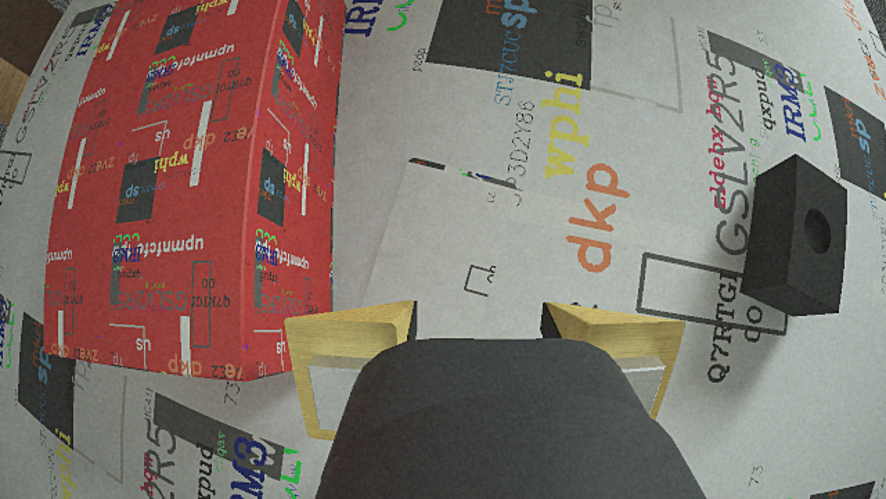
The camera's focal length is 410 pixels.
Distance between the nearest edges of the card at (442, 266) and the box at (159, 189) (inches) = 0.5
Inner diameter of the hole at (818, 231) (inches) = 0.9
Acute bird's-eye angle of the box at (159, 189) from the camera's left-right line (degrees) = 88
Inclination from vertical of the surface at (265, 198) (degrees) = 0
